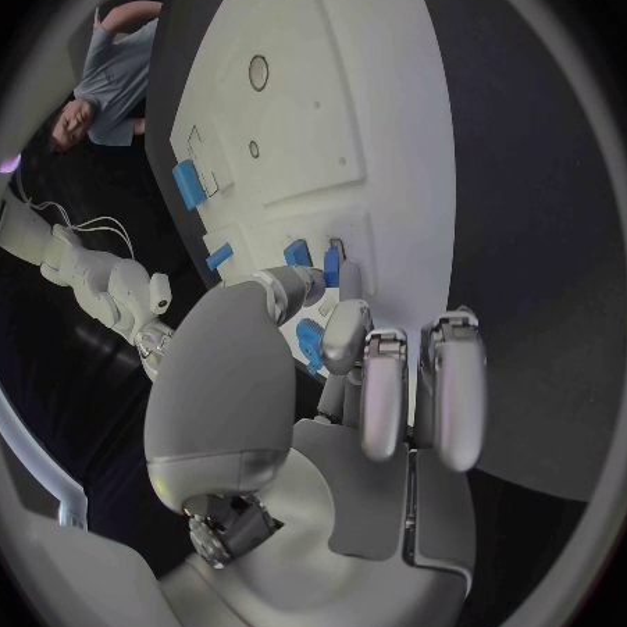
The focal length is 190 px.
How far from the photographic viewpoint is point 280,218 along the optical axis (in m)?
0.163

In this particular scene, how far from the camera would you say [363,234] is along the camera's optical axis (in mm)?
118

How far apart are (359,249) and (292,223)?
0.202ft

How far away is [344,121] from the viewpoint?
0.273 feet

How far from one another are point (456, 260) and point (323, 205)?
95 mm

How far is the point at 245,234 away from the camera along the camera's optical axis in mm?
220

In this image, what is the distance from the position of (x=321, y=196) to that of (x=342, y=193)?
0.058 feet

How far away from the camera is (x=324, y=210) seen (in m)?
0.131

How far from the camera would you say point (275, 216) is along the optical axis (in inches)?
6.62

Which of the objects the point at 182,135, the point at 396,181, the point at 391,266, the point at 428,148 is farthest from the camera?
the point at 182,135

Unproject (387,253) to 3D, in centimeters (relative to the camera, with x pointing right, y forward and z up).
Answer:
(5.0, 12.0, 3.2)

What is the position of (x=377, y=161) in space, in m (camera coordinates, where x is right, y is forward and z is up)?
(0.037, 0.091, 0.068)

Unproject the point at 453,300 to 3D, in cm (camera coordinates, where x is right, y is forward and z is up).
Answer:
(9.4, 10.6, 0.7)

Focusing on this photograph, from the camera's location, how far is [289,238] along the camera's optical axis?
166 mm

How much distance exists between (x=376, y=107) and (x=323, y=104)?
0.099ft

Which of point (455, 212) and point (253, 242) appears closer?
point (455, 212)

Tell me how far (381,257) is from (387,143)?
0.061 m

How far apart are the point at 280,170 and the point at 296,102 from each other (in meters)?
0.045

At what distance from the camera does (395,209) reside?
0.329 feet

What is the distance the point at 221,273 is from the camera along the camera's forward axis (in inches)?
13.04

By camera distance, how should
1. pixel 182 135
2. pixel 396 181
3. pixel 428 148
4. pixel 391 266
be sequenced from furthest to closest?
pixel 182 135
pixel 391 266
pixel 396 181
pixel 428 148

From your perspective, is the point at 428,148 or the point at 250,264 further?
the point at 250,264

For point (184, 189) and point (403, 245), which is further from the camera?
point (184, 189)
